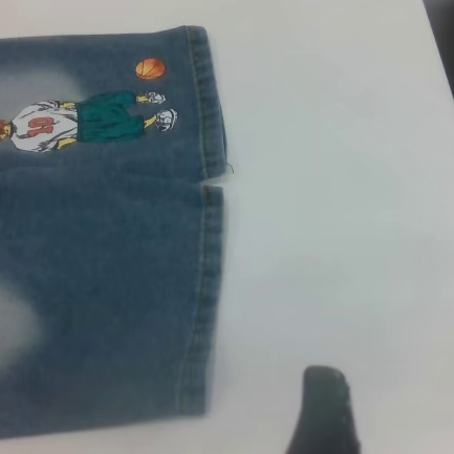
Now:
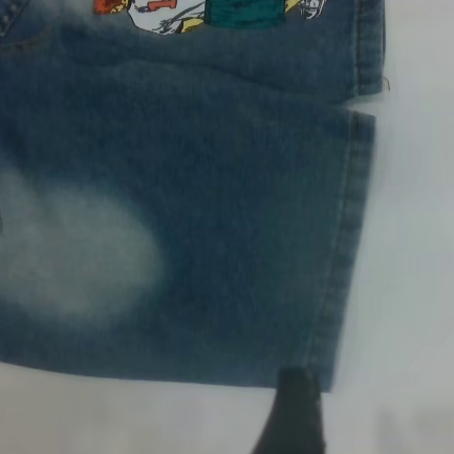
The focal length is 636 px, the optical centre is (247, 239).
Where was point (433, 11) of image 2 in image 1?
[259, 116]
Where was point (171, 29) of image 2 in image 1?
[48, 148]
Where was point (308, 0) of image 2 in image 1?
[162, 118]
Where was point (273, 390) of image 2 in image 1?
[151, 422]
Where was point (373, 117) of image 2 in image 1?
[221, 188]
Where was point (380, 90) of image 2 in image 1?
[224, 171]
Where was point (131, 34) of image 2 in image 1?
[13, 154]
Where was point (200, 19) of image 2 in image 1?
[73, 138]
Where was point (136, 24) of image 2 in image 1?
[18, 147]
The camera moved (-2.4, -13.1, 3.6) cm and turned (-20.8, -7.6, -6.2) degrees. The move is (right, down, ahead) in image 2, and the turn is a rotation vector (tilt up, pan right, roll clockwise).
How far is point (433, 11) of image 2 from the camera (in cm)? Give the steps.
In image 1: (259, 116)
Lens distortion: small
With the camera's turn undone = (259, 116) rotated by (20.8, 7.6, 6.2) degrees = (383, -151)
Shift in y = -151 - 11 = -162 px
Pixels from centre = -151 - 239 = -390 px
Depth = (focal length × move down - pixels from centre × move ahead) / shift = (636 × (-13.1) - (-390) × 3.6) / (-162) = (-8331.6 - (-1404)) / (-162) = -6927.6 / (-162) = 42.8 cm
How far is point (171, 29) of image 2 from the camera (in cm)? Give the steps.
In image 1: (48, 148)
Lens distortion: small
With the camera's turn undone = (48, 148) rotated by (20.8, 7.6, 6.2) degrees = (143, -125)
Shift in y = -125 - 29 = -154 px
Pixels from centre = -125 - 239 = -364 px
Depth = (focal length × move down - pixels from centre × move ahead) / shift = (636 × (-13.1) - (-364) × 3.6) / (-154) = (-8331.6 - (-1310.4)) / (-154) = -7021.2 / (-154) = 45.6 cm
